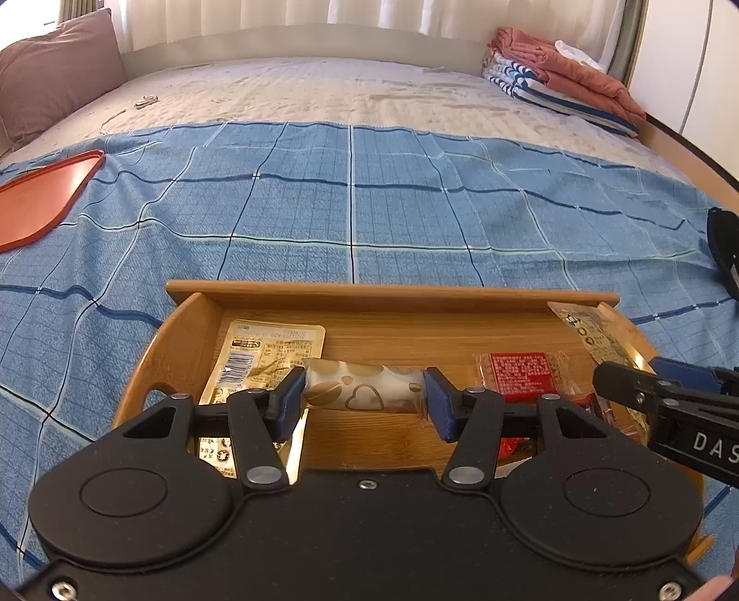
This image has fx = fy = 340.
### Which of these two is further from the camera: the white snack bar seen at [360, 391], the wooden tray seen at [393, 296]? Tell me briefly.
The wooden tray lies farther out.

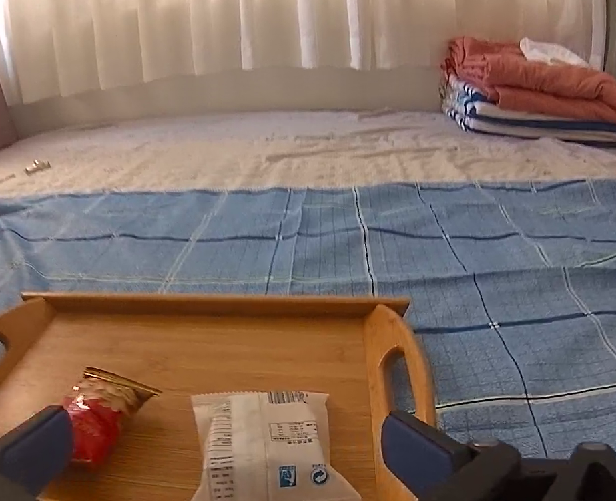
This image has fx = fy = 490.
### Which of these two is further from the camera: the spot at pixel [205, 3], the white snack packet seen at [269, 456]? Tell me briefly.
The spot at pixel [205, 3] lies farther out.

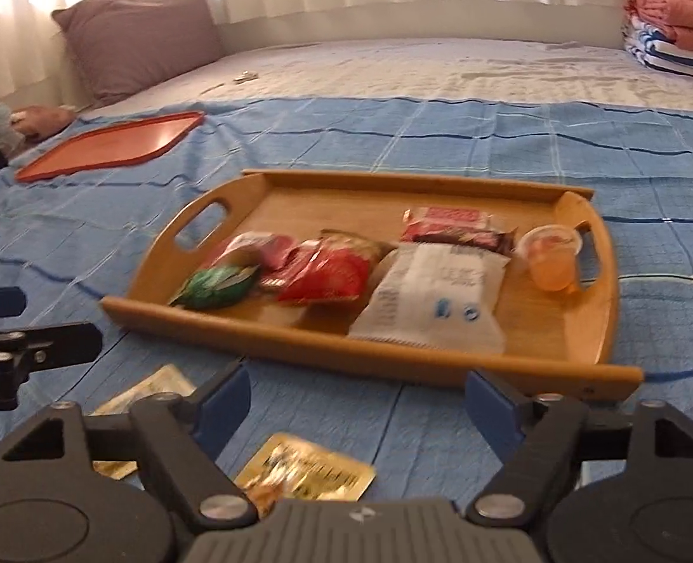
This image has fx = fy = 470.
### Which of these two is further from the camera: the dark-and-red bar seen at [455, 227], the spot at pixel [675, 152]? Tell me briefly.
The spot at pixel [675, 152] lies farther out.

